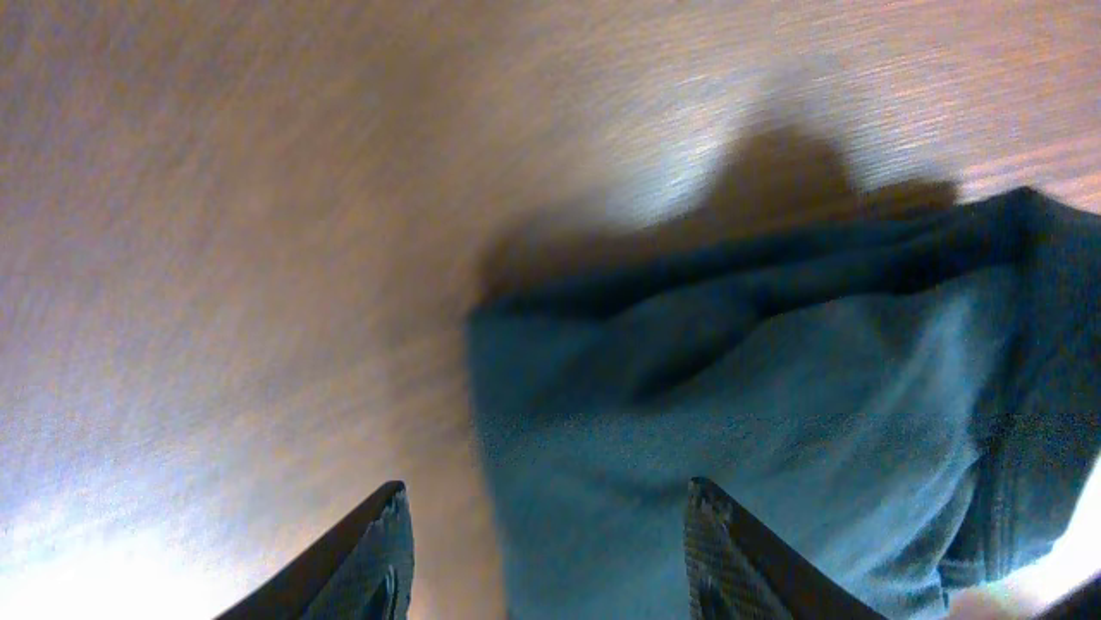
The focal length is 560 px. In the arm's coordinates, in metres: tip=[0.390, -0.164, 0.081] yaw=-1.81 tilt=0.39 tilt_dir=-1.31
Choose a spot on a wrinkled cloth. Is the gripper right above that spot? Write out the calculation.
Wrinkled cloth: pixel (847, 367)
Spot straight below the gripper: (453, 344)
Offset right in the picture ≈ 0.119 m
Offset up in the picture ≈ -0.006 m
Picture right, in the arm's axes = (cos(yaw), sin(yaw)) = (cos(-1.81), sin(-1.81)) = (-0.237, -0.972)
Picture up, in the arm's axes = (-sin(yaw), cos(yaw)) = (0.972, -0.237)
Move = offset right * picture right + offset up * picture up = 0.119 * (-0.237, -0.972) + (-0.006) * (0.972, -0.237) = (-0.034, -0.114) m
New position = tip + move = (0.390, -0.164) + (-0.034, -0.114) = (0.356, -0.278) m
Length of the move = sqrt((-0.034)^2 + (-0.114)^2) = 0.119 m
Lined up (within 0.02 m)? 0.119 >= 0.02, so no
